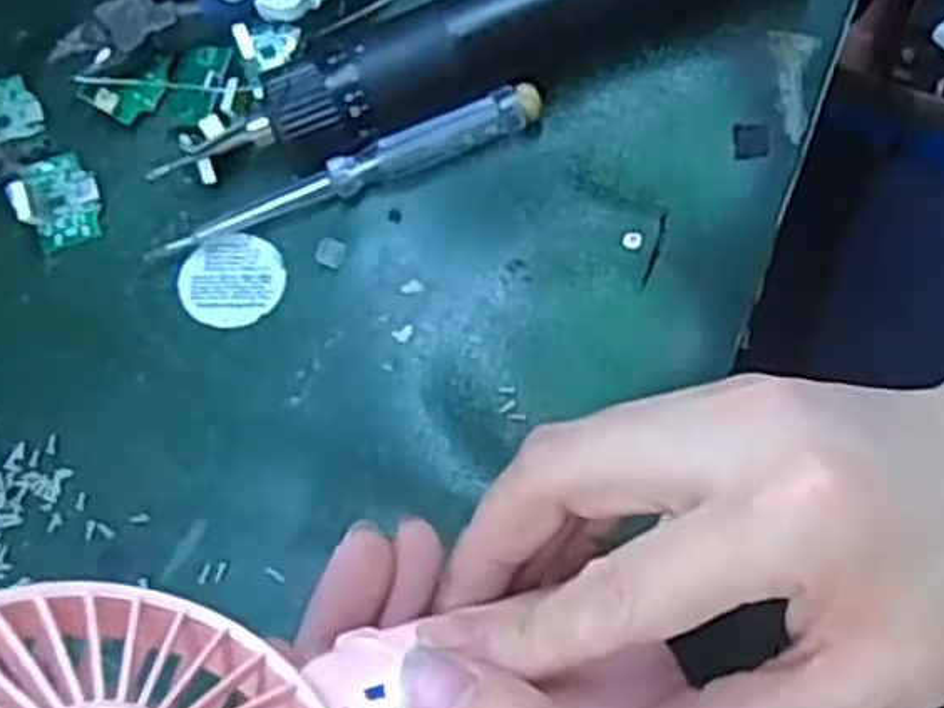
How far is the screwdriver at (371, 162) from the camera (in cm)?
37.4
